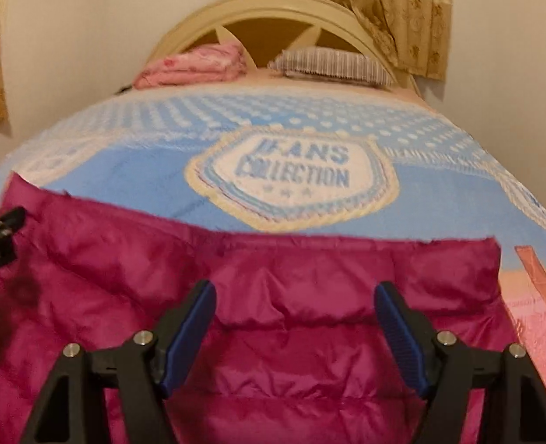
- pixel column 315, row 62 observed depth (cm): 117.8
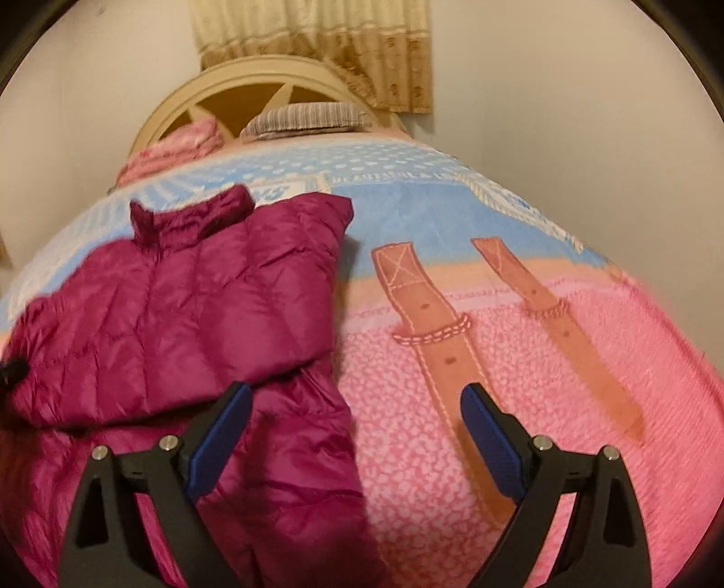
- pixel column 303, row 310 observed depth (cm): 16.0
